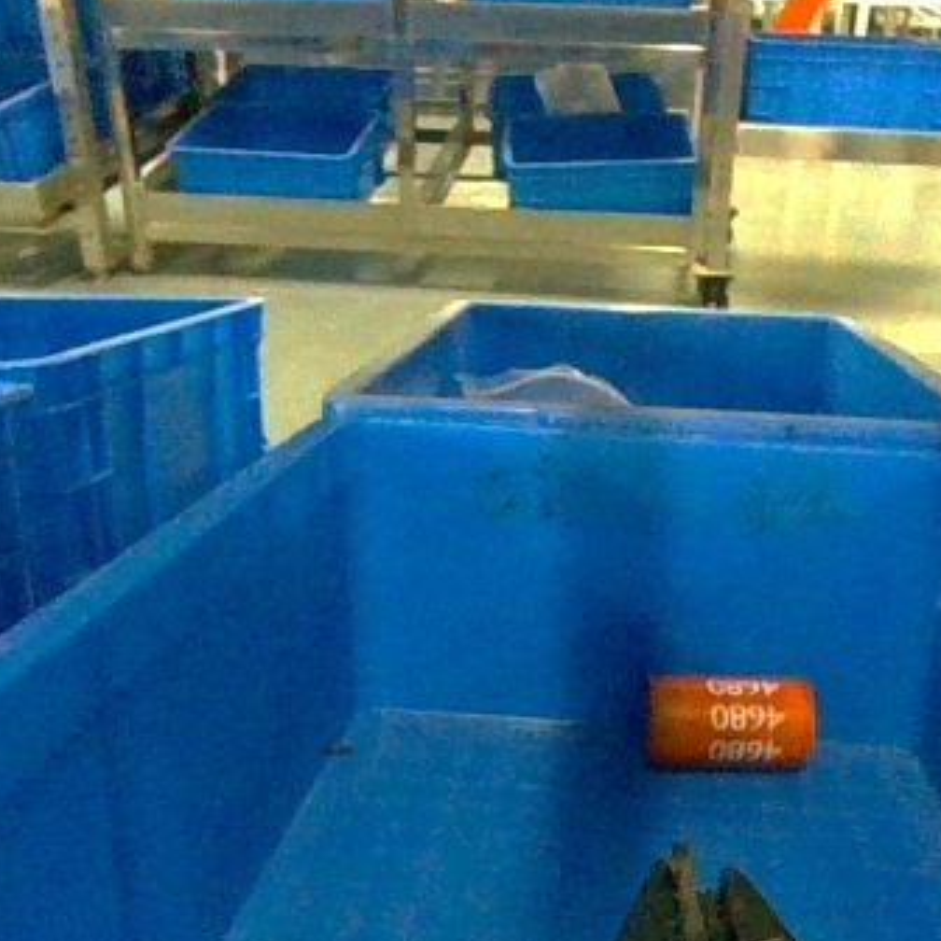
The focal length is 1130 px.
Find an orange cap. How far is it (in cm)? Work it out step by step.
Pixel: (709, 721)
Edges: (648, 722), (813, 722)
Size in the image = 813 - 648 = 165 px
Real size ~ 7.8 cm
Depth = focal length * real size / size in the image = 1130 * 7.8 / 165 = 53.4 cm
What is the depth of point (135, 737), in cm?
32.7
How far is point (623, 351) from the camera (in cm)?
96.1
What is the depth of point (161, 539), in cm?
35.4
